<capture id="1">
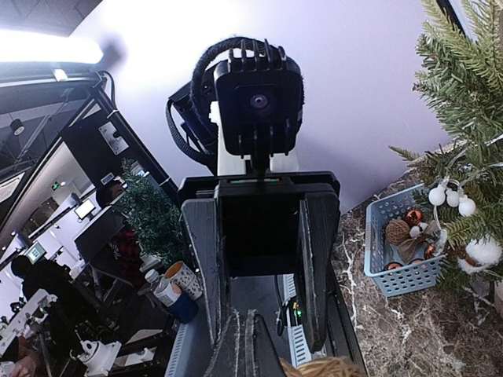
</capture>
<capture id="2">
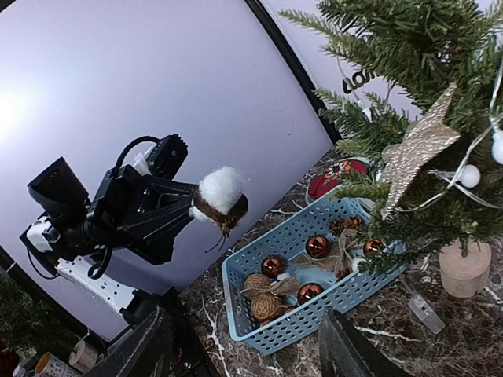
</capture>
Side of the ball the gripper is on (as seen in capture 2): left
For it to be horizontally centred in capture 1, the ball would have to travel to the left.
